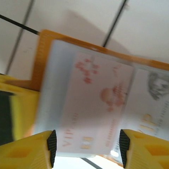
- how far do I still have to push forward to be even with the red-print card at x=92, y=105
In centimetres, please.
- Around 3 centimetres forward.
